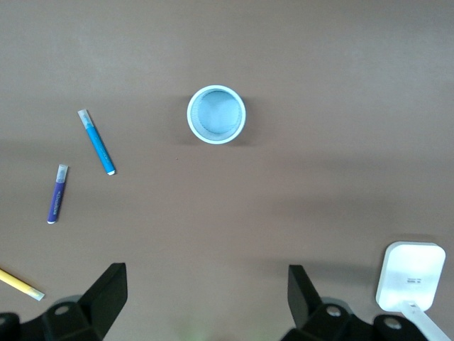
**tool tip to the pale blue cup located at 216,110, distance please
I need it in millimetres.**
387 millimetres

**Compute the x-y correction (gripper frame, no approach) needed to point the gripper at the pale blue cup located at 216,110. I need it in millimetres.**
left 8 millimetres, up 132 millimetres

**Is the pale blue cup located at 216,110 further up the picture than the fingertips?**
yes

